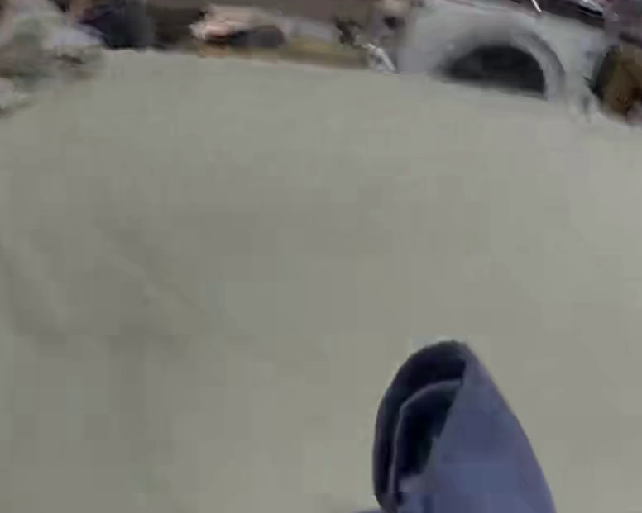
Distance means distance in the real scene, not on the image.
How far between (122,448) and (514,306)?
0.847 ft

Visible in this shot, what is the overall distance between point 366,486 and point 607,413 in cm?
15.2

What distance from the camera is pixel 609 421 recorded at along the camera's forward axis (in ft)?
0.72

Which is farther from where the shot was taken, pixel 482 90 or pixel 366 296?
pixel 482 90

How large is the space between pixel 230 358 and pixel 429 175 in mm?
309

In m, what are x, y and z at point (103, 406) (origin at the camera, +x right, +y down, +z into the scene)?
(-0.116, 0.069, 0.224)

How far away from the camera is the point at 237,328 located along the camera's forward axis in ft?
0.90

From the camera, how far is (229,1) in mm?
1348

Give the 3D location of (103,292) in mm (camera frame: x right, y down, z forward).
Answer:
(-143, 18, 295)

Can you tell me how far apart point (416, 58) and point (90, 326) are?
4.184 ft

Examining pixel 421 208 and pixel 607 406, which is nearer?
pixel 607 406

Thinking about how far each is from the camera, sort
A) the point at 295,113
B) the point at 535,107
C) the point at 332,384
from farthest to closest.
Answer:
the point at 535,107 → the point at 295,113 → the point at 332,384

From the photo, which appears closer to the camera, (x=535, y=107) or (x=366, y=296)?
(x=366, y=296)

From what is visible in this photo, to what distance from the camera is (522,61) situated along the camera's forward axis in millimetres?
1282

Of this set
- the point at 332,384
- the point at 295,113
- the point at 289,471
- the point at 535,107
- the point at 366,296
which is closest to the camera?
the point at 289,471

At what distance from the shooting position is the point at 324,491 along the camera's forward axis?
191mm

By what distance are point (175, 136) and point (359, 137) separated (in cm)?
20.9

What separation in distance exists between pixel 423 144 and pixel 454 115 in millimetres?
181

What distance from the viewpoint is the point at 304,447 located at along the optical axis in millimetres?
211

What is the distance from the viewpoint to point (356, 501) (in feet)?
0.61

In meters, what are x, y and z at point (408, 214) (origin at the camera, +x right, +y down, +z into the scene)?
(0.074, -0.037, 0.403)

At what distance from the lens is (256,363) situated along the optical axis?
0.25 m

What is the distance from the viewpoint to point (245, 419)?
0.732 ft
